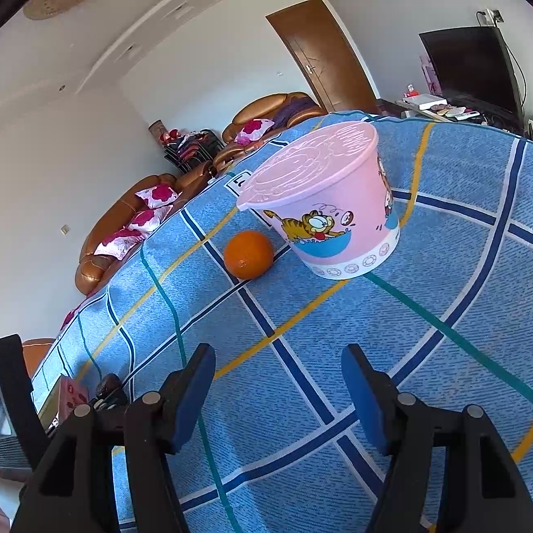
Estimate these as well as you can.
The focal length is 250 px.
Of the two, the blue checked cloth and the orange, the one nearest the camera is the blue checked cloth.
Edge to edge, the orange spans 0.046 meters.
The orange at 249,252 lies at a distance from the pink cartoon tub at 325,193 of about 0.107 meters.
